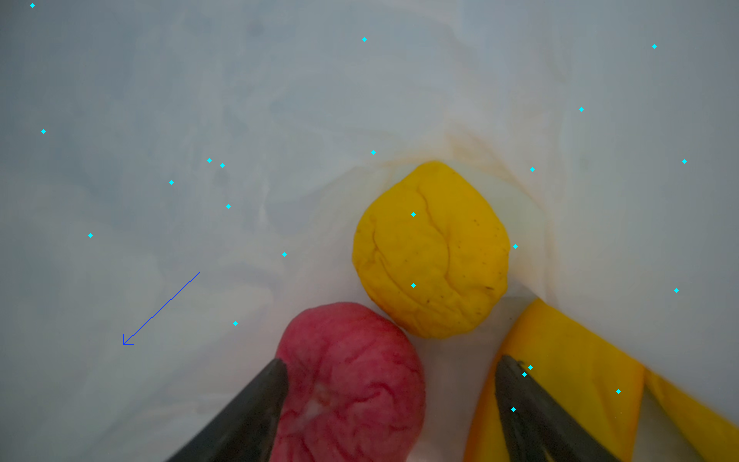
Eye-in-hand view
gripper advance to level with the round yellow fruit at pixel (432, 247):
2.8 centimetres
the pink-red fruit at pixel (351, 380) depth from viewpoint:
9.4 centimetres
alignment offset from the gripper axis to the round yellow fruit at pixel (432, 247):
1.9 centimetres right, 3.2 centimetres up
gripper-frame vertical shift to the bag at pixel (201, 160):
3.0 centimetres up
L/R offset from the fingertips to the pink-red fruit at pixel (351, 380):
1.3 centimetres left
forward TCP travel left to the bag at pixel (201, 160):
18.0 centimetres
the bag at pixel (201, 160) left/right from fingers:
17.4 centimetres left
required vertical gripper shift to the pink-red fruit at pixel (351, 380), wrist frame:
0.3 centimetres down
